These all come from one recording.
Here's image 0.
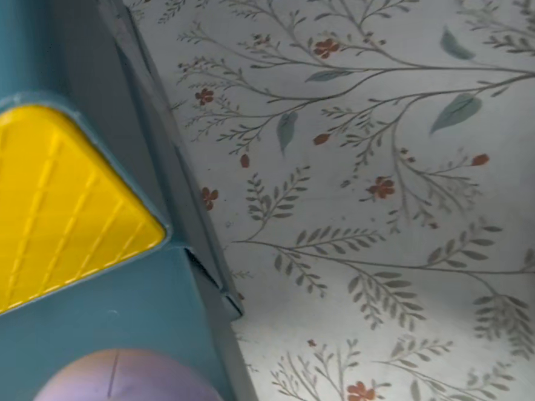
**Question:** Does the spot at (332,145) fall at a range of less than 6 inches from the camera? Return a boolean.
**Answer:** False

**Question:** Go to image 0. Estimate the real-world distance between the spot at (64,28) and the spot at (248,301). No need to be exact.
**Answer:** Looks like 8 inches.

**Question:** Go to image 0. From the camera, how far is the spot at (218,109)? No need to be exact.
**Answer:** It's 12 inches away.

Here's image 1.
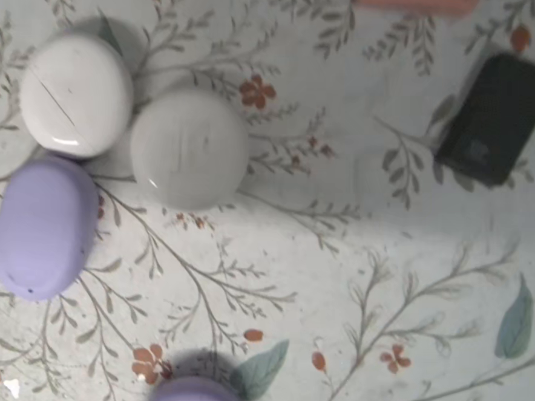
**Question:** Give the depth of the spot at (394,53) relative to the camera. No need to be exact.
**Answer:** Looks like 8 inches.

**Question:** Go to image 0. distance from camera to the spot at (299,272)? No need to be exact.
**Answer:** It's about 11 inches away.

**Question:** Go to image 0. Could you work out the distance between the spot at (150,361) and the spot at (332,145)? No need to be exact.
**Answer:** They're about 9 inches apart.

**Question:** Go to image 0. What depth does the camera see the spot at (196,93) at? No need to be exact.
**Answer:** 13 inches, roughly.

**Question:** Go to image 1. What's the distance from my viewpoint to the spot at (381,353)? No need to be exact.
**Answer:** Approximately 8 inches.

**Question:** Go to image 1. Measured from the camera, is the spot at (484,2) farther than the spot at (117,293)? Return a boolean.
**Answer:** True

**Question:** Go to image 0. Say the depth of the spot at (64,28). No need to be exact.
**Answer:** That's 3 inches.

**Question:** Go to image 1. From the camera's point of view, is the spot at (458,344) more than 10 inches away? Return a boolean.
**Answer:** False

